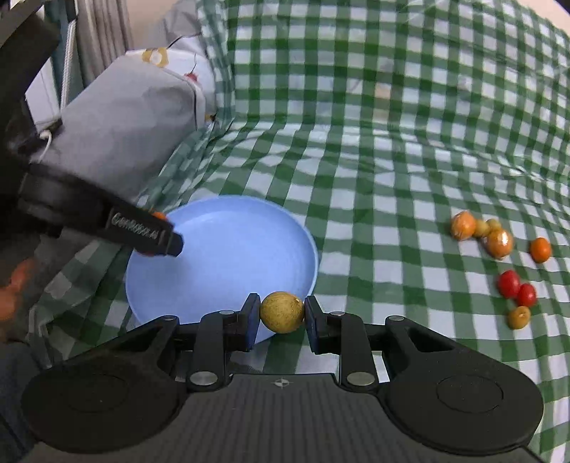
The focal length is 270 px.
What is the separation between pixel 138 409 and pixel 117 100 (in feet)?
1.372

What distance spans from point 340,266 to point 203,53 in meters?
0.521

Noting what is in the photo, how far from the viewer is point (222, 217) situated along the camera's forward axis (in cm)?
31.4

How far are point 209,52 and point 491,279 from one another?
619 millimetres

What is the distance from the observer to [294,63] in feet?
1.511

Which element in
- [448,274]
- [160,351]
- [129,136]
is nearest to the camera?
[160,351]

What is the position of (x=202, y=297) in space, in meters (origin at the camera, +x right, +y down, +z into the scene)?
(-0.078, 0.057, 0.246)

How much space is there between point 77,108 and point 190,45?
310 mm

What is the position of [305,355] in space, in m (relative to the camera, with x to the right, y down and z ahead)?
(0.018, 0.095, 0.204)

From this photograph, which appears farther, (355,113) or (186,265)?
(355,113)

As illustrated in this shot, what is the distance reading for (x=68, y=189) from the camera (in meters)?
0.074

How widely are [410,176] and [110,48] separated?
3.134 feet

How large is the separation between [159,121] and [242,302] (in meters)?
0.320

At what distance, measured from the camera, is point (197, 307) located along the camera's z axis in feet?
0.782

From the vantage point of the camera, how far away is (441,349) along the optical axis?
0.223 feet

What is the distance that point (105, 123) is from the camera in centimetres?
28.1

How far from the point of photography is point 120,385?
0.156 ft

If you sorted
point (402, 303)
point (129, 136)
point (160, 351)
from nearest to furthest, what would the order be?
point (160, 351), point (402, 303), point (129, 136)

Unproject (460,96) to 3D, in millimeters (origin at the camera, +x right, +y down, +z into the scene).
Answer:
(368, -294, 402)

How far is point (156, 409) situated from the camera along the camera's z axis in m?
0.043

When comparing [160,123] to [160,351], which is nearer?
[160,351]

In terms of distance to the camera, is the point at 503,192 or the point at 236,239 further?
the point at 503,192

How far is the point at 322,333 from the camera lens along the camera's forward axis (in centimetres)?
9.3
